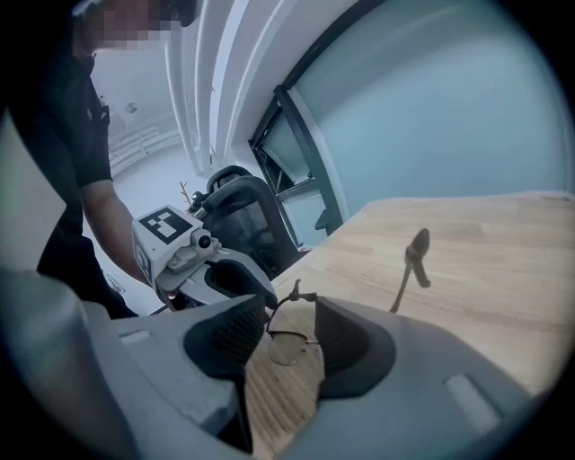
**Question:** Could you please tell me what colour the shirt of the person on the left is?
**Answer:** The person's shirt is black.

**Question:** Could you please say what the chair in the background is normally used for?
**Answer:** Sitting on

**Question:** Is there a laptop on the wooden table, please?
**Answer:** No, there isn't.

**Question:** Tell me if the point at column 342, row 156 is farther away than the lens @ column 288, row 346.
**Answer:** Yep.

